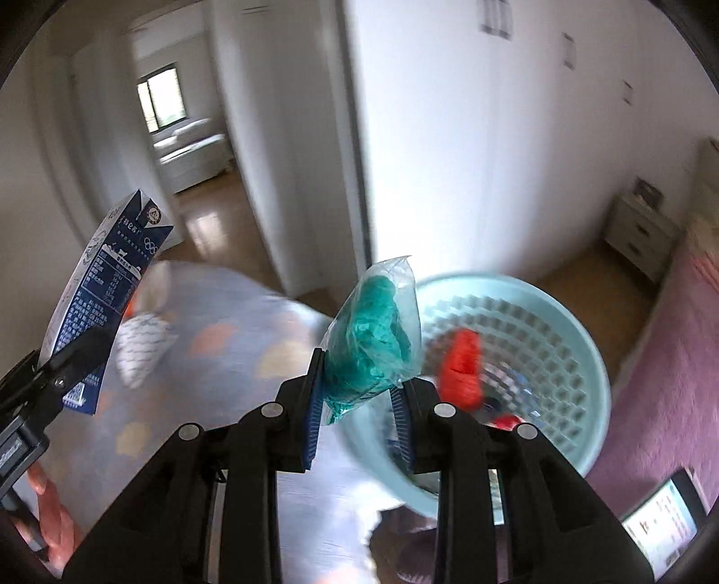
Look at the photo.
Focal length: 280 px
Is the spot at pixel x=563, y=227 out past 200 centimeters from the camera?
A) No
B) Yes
A
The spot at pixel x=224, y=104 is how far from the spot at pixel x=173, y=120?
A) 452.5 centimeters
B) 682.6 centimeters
A
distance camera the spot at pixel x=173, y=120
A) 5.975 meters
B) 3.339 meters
B
